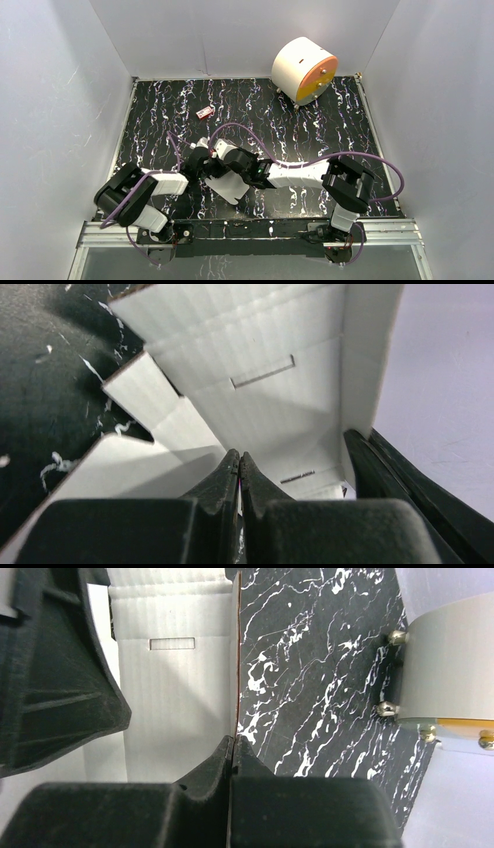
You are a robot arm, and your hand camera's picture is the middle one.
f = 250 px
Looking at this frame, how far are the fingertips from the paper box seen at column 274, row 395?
1.6in
